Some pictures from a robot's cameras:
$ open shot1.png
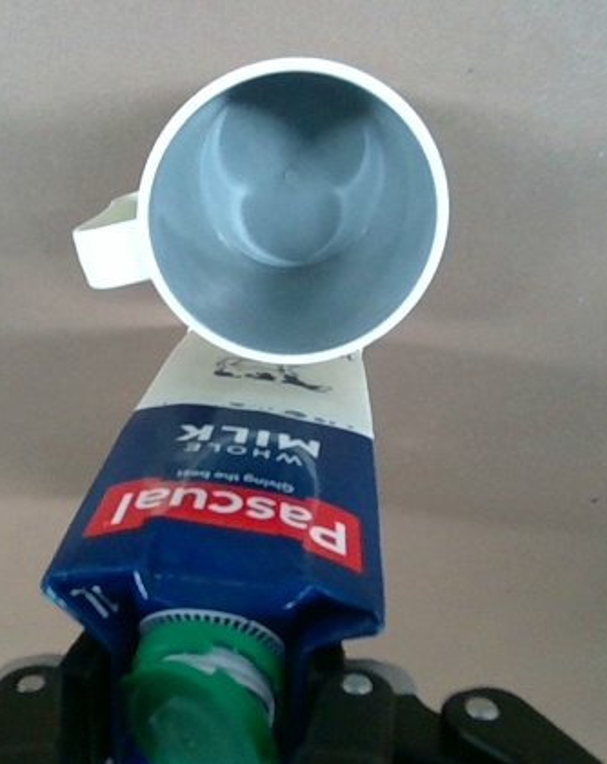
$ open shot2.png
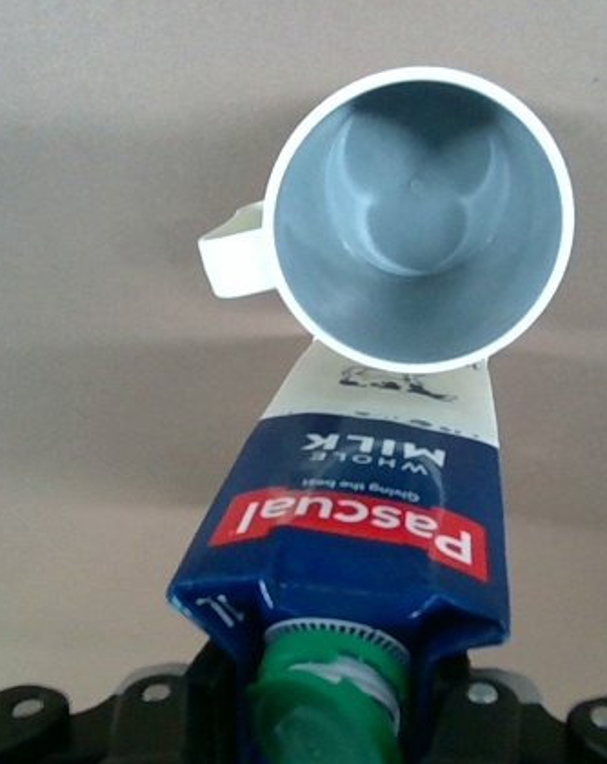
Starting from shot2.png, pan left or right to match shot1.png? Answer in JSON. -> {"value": "right"}
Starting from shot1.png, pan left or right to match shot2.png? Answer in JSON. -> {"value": "left"}
